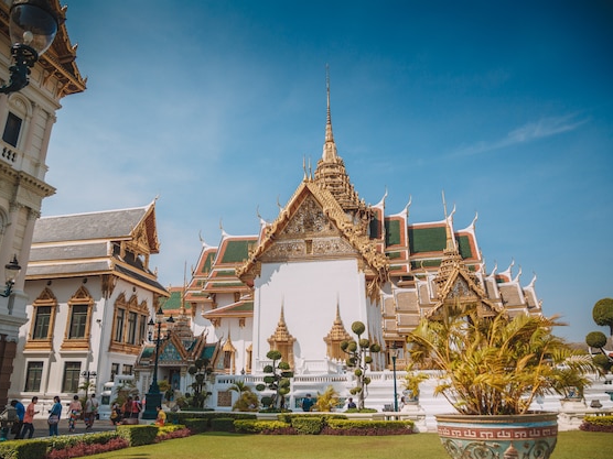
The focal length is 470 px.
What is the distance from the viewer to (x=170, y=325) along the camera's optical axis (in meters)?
19.9

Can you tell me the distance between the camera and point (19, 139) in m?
16.0

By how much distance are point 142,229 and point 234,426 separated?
15.4 m

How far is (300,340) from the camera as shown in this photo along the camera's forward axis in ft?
69.9

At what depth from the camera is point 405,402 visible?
16.7 meters

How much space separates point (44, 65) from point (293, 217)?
11.9 metres

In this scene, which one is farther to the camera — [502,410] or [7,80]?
[7,80]

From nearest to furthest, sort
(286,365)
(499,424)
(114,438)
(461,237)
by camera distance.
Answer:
(499,424) < (114,438) < (286,365) < (461,237)

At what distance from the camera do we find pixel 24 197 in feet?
51.3

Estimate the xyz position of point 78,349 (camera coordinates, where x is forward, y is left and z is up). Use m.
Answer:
(21.91, 10.63, -5.61)

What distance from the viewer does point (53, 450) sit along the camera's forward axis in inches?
364

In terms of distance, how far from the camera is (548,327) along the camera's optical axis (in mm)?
6335

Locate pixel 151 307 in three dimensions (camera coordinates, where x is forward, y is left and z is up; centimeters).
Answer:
(2752, 909, -459)

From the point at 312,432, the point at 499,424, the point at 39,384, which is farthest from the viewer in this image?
the point at 39,384

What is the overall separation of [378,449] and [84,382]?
16.1 meters

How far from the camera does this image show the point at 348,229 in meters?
21.9

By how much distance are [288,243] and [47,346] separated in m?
12.4

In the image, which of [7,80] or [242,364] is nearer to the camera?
[7,80]

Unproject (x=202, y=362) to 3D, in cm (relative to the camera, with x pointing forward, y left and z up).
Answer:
(1816, 403, -517)

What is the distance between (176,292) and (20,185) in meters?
34.5

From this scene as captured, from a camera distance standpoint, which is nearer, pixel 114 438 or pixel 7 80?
pixel 114 438

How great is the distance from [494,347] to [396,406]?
1076 cm

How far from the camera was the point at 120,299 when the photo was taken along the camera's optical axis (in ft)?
77.9
